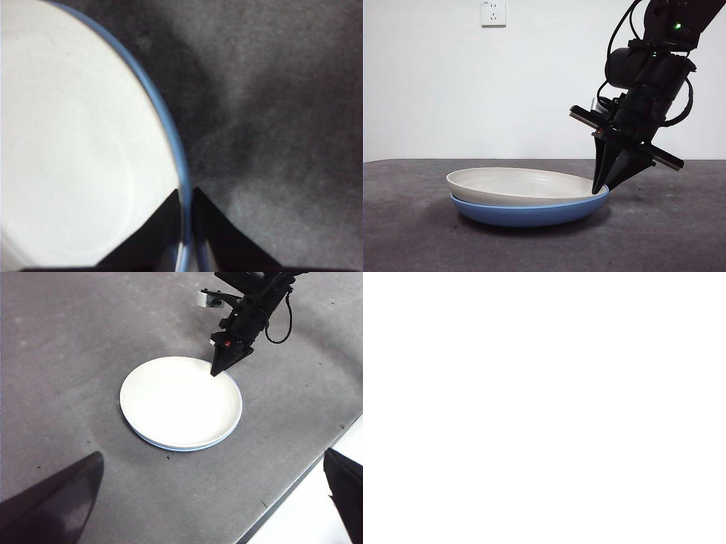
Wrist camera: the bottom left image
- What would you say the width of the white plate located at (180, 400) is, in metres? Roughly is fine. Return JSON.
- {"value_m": 0.21}
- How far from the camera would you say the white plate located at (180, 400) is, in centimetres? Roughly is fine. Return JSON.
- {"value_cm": 53}
